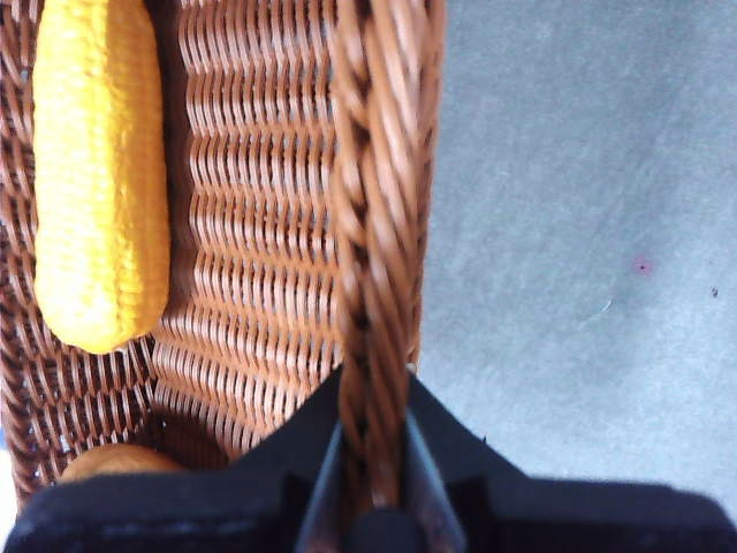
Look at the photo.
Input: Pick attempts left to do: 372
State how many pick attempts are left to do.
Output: There are 372 pick attempts left to do.
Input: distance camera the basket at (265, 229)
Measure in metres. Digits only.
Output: 0.183
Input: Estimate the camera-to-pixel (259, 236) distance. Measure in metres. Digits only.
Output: 0.185
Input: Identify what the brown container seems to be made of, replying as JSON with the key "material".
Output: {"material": "woven wicker"}
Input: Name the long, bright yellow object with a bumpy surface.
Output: It looks like an ear of corn.
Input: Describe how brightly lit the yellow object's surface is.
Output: Brightly lit, with overexposed highlights.
